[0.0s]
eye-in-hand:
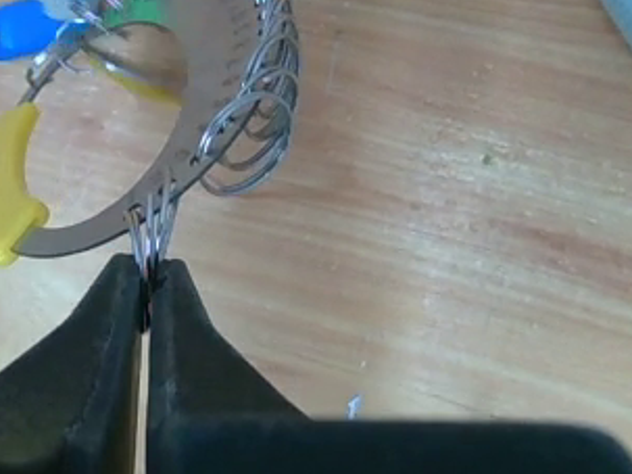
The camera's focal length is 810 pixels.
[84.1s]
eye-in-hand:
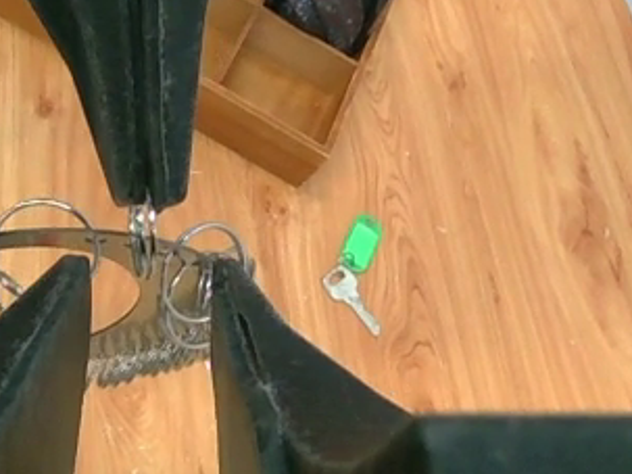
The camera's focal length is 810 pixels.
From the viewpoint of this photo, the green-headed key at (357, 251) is 22.9 in away.
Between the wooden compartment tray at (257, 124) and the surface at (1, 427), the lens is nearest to the surface at (1, 427).
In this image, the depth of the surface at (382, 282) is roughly 23.1 in.
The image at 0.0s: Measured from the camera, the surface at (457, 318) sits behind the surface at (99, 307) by 7.4 in.
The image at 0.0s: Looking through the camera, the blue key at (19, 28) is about 11.1 in away.
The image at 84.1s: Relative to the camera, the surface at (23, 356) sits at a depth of 3.7 in.
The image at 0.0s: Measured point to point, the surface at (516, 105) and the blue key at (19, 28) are 7.0 in apart.
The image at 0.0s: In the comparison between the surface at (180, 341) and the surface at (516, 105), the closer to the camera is the surface at (180, 341).
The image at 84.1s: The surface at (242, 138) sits 22.0 in from the camera.
